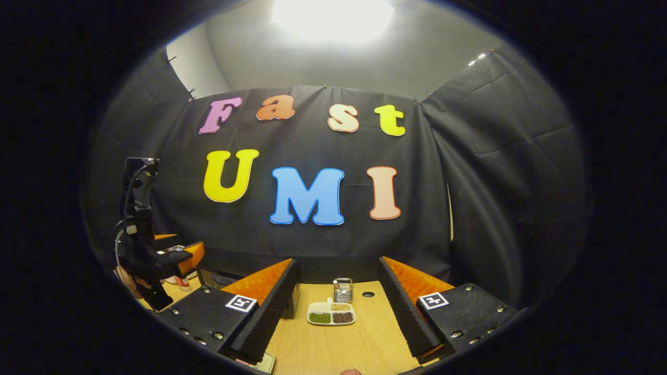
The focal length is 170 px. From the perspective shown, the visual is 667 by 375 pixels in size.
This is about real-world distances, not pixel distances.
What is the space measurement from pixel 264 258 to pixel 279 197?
1.135ft

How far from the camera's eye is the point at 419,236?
804 millimetres

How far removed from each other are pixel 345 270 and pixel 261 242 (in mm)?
429

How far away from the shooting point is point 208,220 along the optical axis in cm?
69.5

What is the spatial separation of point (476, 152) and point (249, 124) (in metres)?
1.322

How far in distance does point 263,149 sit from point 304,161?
0.796 feet

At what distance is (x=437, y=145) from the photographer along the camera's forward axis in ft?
3.000

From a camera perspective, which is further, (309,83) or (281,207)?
(309,83)

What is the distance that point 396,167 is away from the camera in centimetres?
89.3

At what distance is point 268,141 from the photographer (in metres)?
0.833

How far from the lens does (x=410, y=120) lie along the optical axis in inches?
40.13

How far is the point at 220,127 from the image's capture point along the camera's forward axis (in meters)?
0.820

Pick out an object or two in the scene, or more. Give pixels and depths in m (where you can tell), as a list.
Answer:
- glass jar (343, 290)
- divided food tray (332, 313): 0.418 m

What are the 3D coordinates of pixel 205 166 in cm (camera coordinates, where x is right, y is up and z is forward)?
(-75.7, 16.5, 74.8)

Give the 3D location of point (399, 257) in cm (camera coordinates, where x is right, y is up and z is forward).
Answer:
(34.5, -40.0, 77.9)

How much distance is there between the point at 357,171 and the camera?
85.2cm

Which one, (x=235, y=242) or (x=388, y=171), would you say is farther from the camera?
(x=388, y=171)

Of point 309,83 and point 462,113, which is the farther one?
point 309,83
